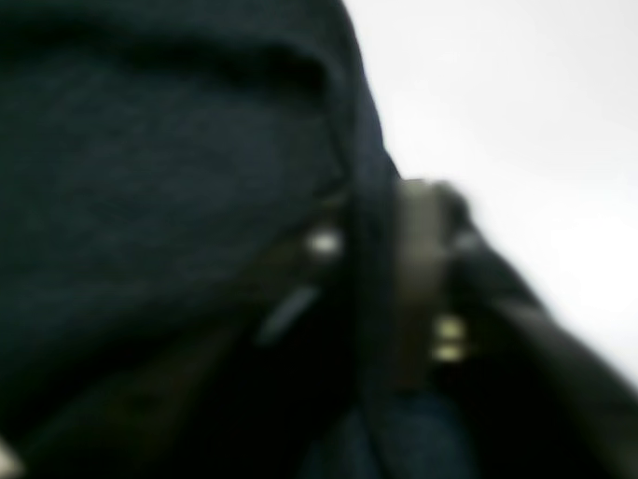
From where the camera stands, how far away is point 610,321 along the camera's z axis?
11.1 centimetres

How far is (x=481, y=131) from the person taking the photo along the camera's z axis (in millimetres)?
114

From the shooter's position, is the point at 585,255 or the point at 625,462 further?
the point at 585,255

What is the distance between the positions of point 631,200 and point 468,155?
0.144 feet

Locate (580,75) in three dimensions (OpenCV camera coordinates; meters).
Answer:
(0.065, -0.041, 0.120)

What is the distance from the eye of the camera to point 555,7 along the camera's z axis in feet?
0.40

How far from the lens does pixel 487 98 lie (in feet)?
0.38

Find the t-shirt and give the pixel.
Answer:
(55, 135)

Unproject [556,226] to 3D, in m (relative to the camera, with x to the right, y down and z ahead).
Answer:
(0.056, -0.003, 0.113)

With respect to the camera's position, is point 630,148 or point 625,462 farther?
point 630,148

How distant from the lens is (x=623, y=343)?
0.363ft

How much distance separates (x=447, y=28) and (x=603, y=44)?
0.140 ft

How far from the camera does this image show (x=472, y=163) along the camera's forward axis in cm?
11.2

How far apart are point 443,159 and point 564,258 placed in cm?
3.7

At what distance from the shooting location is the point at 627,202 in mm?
116

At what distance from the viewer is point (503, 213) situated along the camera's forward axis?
4.40 inches

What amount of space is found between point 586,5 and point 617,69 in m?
0.02
